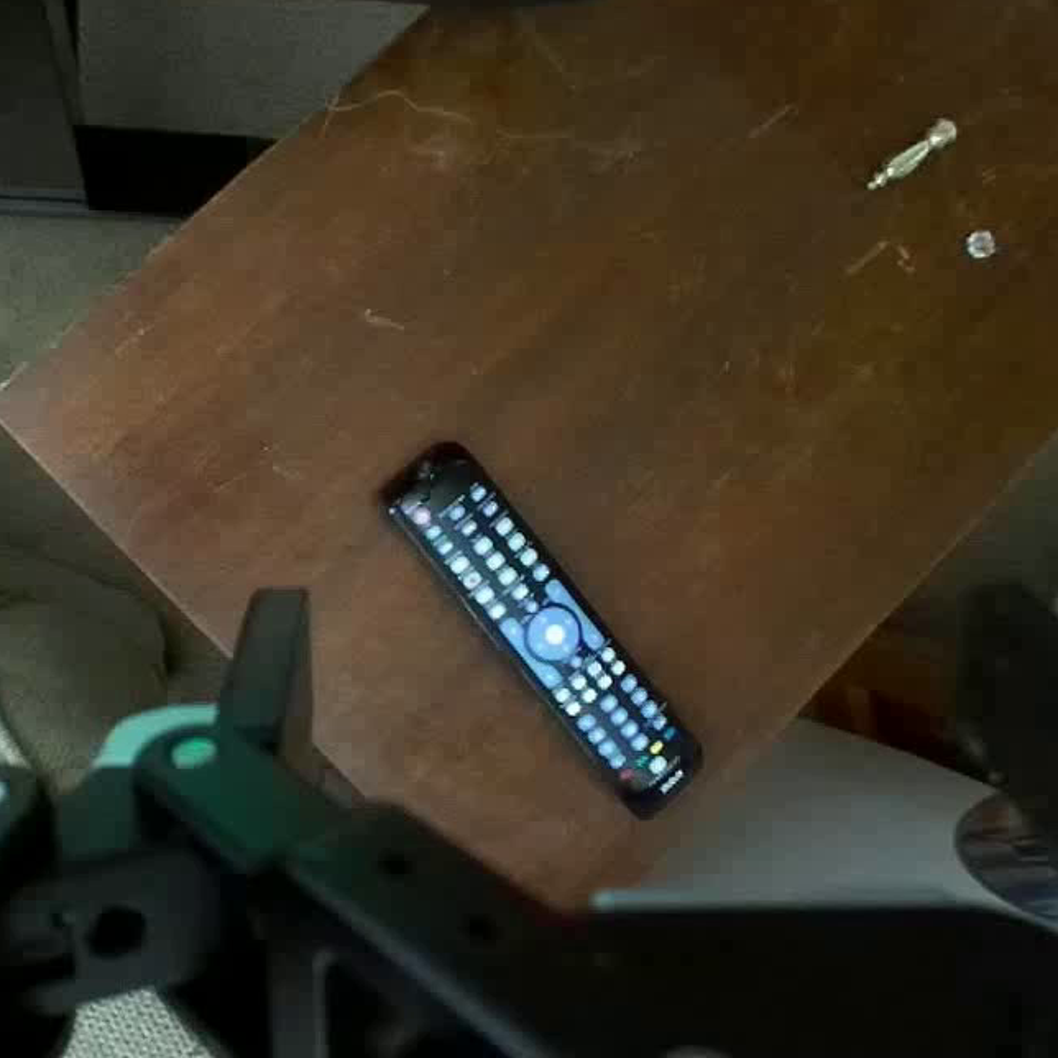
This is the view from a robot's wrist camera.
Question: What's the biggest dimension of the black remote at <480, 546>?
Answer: Approx. 21.6 centimetres.

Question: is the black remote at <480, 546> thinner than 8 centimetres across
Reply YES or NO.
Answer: YES.

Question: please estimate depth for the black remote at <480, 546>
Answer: Approx. 57.9 centimetres.

